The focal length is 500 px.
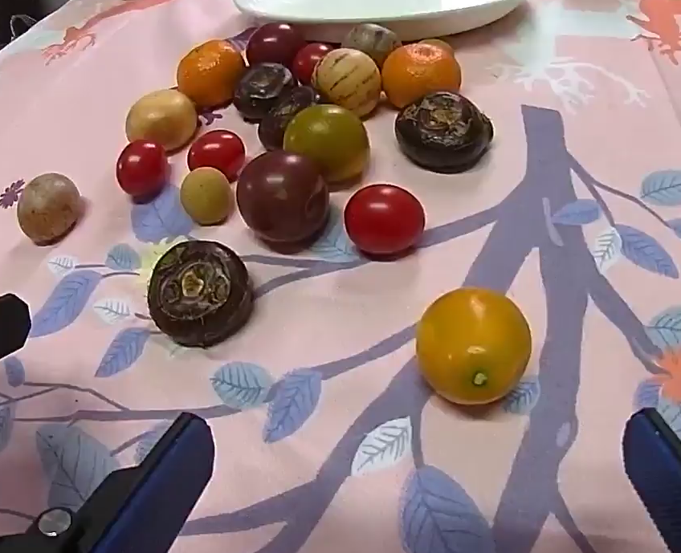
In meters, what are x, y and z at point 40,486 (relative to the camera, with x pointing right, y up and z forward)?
(-0.123, -0.081, 0.158)

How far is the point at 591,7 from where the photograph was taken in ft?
1.125

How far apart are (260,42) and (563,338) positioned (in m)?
0.258

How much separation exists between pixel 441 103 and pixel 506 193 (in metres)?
0.057

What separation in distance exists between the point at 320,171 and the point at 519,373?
0.132 m

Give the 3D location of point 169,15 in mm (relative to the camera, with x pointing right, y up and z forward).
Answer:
(-187, 264, 438)

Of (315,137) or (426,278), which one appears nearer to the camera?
(426,278)

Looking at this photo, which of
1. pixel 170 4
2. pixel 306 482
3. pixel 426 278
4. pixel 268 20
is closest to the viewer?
pixel 306 482

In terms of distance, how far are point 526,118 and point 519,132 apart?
0.050 feet

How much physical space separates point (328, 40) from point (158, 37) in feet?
0.656

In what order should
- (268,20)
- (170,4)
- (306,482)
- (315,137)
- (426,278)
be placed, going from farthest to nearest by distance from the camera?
1. (170,4)
2. (268,20)
3. (315,137)
4. (426,278)
5. (306,482)

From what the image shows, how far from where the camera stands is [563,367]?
0.536 ft

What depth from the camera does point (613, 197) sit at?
0.212 meters

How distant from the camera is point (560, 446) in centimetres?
14.6

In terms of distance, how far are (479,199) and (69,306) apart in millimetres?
205

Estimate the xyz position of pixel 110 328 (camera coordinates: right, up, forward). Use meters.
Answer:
(-0.103, -0.023, 0.202)

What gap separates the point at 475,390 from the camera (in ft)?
0.457

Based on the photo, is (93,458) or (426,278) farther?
(426,278)

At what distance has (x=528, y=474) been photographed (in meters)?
0.142

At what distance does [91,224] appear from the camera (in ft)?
0.837

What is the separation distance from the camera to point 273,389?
176 mm

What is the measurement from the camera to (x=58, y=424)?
17.3 centimetres

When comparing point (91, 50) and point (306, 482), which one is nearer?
point (306, 482)
